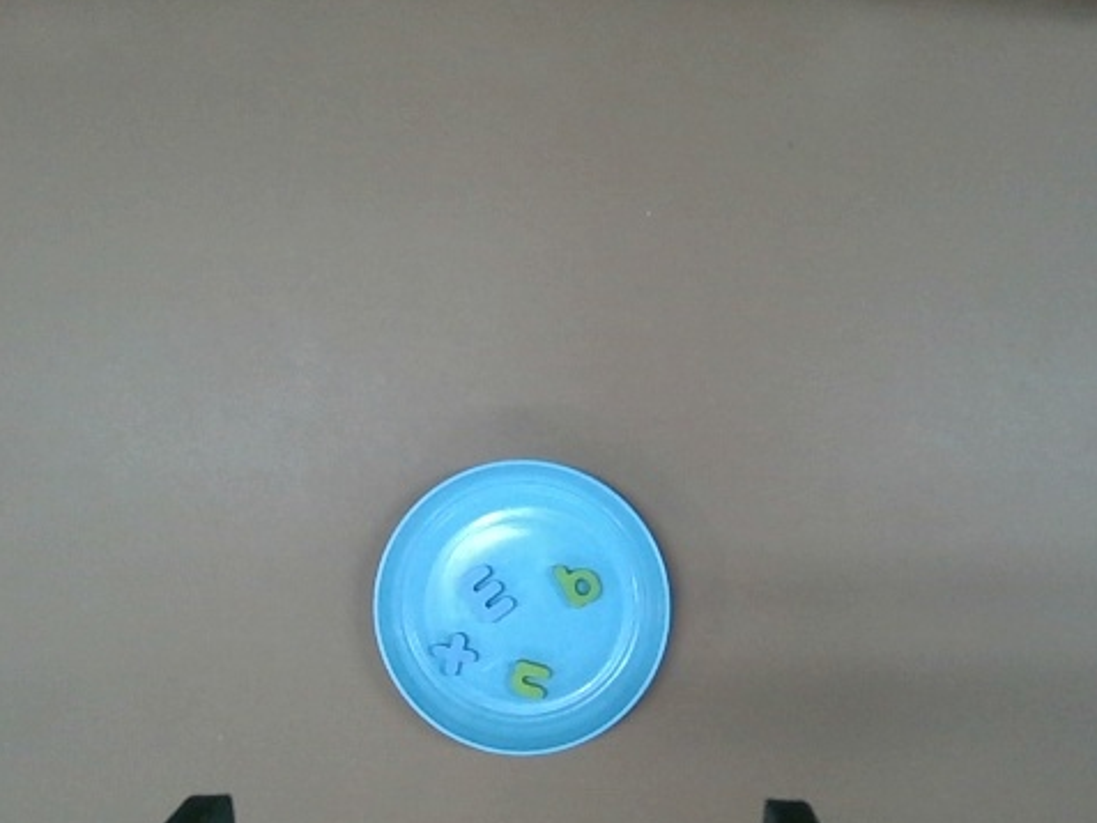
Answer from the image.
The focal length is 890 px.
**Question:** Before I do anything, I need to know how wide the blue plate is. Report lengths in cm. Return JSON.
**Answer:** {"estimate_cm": 19.9}

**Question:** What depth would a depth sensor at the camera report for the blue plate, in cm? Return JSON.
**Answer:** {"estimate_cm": 62.0}

